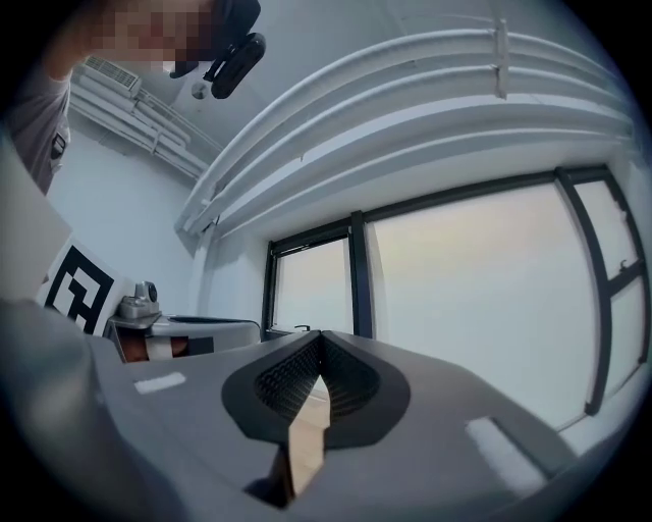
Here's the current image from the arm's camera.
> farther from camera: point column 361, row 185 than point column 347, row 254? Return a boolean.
False
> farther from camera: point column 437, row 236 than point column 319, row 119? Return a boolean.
True
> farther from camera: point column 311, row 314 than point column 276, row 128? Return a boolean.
False
